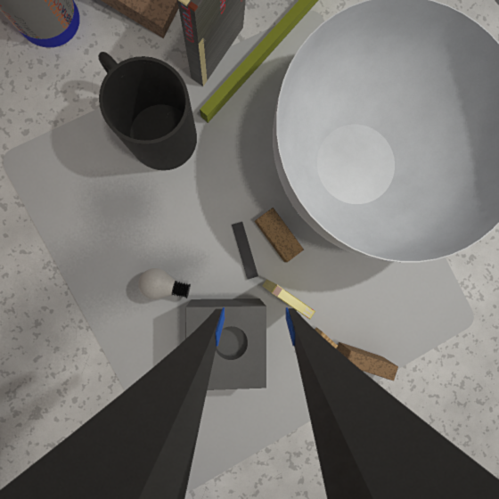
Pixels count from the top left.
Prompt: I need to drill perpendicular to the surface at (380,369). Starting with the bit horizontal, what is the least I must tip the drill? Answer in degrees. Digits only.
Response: 90

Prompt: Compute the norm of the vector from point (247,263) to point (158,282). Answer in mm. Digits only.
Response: 101

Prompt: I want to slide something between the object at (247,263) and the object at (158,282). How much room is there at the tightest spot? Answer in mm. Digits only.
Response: 63

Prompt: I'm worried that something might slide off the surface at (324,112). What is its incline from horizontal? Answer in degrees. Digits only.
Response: 35

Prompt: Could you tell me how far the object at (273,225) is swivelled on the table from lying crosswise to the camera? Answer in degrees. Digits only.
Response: 53

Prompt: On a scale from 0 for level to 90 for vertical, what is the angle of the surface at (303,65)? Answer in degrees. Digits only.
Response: 77

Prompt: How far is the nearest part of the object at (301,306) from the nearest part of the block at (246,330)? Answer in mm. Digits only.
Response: 13

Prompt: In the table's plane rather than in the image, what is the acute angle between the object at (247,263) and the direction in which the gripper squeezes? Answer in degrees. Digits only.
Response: 74

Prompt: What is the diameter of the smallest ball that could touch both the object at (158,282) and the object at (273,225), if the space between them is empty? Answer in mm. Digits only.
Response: 100

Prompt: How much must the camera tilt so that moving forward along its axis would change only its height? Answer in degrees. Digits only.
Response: 5

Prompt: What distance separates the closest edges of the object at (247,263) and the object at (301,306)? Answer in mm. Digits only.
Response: 10

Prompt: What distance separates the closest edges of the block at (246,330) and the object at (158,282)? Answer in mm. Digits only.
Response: 4

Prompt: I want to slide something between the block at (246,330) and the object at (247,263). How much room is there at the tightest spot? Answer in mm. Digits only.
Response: 22

